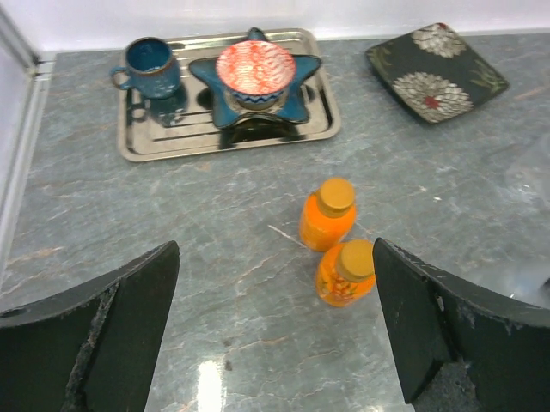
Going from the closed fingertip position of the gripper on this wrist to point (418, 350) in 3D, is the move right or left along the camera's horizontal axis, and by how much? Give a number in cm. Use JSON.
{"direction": "right", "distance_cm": 4.4}

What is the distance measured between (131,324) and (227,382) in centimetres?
33.0

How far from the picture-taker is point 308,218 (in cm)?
39.8

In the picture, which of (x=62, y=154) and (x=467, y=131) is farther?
(x=467, y=131)

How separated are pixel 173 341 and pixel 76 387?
1.181 ft

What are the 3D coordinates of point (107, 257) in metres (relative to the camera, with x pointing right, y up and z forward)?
(-0.229, -0.066, 0.444)

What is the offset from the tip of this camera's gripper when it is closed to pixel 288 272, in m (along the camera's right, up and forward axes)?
(0.012, -0.068, 0.295)

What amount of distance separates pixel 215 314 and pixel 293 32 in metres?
0.520

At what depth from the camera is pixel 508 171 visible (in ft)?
1.729

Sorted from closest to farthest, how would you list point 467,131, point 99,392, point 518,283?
point 99,392, point 518,283, point 467,131

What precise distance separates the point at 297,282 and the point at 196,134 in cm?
28.0

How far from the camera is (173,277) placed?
141 mm

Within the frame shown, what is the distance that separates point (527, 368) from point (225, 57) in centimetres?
55.0

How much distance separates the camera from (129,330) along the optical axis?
0.329ft

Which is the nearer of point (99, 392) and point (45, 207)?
point (99, 392)

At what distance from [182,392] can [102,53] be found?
57.8 centimetres

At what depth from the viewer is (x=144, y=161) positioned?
50.3 centimetres

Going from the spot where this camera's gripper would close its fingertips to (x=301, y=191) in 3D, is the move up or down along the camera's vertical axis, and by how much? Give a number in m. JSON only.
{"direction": "up", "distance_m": 0.041}

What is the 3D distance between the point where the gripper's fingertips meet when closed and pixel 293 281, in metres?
0.301

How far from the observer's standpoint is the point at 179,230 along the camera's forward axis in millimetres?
463

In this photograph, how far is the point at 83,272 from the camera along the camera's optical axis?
17.08 inches

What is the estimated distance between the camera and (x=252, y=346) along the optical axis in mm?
404

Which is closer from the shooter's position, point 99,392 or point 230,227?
point 99,392

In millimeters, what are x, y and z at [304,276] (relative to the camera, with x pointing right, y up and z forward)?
(32, -92, 443)

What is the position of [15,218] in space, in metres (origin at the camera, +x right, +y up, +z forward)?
(-0.368, -0.016, 0.462)

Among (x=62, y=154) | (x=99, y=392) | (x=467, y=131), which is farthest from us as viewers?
(x=467, y=131)

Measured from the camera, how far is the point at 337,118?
54.5 cm
